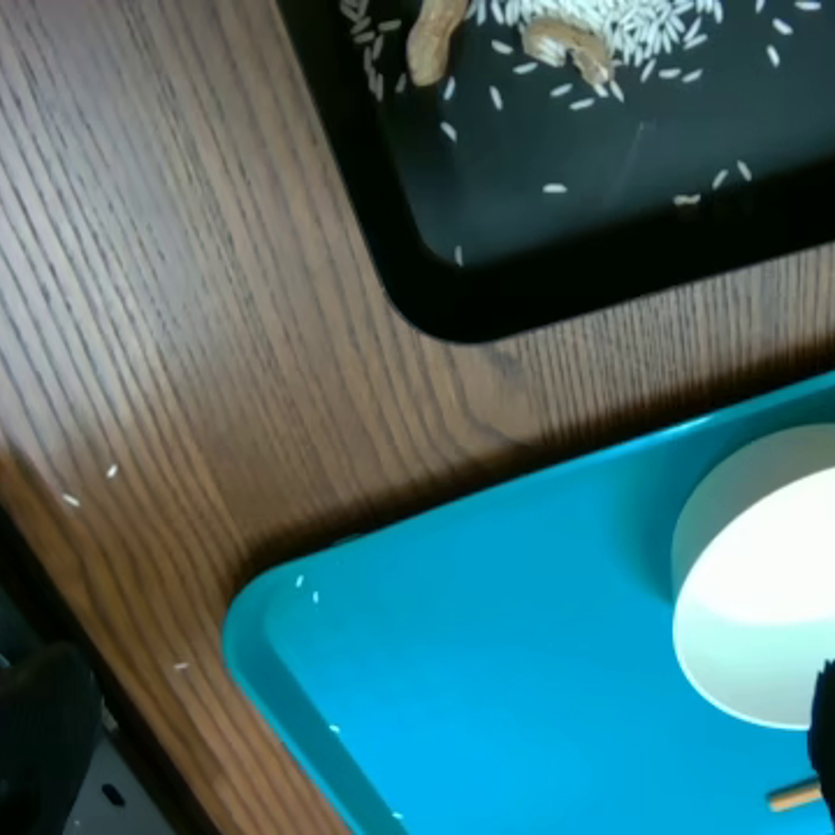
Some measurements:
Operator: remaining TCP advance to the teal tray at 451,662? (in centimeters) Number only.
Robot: 17.9
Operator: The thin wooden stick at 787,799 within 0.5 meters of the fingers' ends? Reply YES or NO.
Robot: YES.
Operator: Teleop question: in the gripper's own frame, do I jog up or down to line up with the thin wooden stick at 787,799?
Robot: down
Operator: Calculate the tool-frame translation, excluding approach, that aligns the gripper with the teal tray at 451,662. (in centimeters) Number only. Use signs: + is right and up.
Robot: -0.2, -16.8
